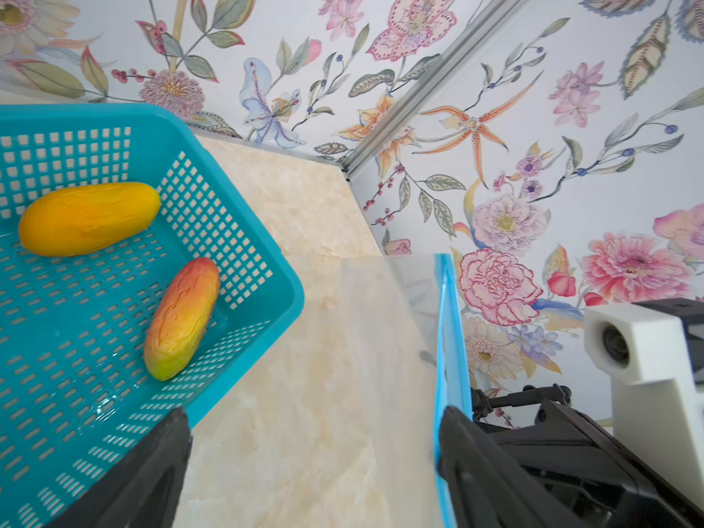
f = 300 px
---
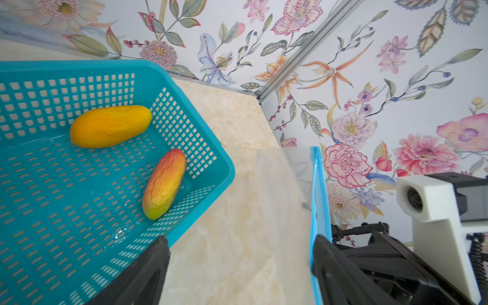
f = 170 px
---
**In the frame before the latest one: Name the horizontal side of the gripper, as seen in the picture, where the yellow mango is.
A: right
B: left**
B

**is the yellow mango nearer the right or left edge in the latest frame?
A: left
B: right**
A

